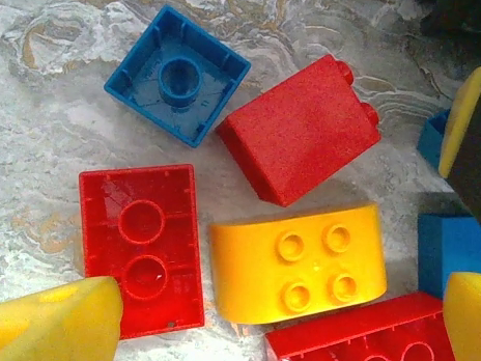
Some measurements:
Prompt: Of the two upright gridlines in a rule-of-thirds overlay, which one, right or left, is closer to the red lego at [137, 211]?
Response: left

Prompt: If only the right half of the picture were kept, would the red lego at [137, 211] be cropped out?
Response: yes

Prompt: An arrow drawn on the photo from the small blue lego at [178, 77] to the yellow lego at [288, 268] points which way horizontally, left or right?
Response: right

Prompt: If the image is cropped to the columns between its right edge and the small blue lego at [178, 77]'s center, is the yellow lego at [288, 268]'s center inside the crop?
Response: yes

